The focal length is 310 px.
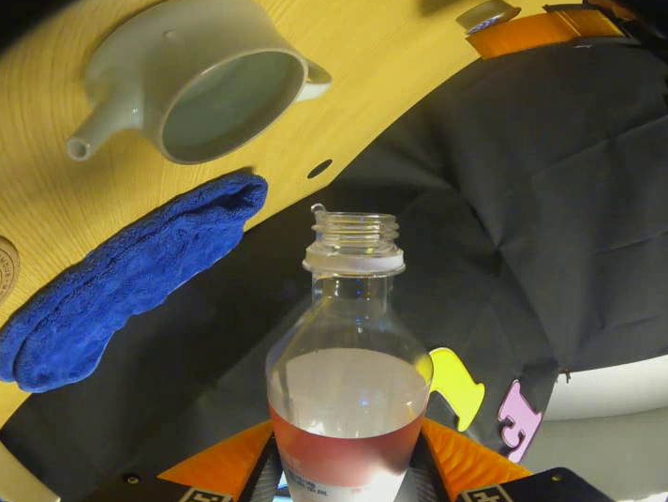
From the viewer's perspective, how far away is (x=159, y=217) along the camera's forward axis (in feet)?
0.772

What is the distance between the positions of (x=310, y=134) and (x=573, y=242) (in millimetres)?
760

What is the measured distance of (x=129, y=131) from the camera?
0.437 ft

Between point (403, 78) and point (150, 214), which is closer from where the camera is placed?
point (150, 214)

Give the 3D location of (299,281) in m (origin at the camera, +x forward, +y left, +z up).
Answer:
(0.572, 0.067, -0.065)

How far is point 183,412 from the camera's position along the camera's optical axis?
1.155 ft

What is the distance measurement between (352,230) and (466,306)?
625 mm

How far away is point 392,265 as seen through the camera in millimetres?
86

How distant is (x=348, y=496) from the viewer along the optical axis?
7.3cm

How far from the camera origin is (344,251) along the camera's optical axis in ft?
0.283

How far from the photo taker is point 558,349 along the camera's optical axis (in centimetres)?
71.5

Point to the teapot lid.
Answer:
(488, 14)

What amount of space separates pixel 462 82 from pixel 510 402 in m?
1.015

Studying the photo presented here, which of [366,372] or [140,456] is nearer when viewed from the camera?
[366,372]

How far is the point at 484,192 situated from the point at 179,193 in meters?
0.626

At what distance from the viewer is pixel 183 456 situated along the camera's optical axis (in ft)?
1.013

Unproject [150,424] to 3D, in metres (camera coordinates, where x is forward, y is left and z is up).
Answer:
(0.313, 0.283, -0.281)

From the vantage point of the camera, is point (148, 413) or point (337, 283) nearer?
point (337, 283)
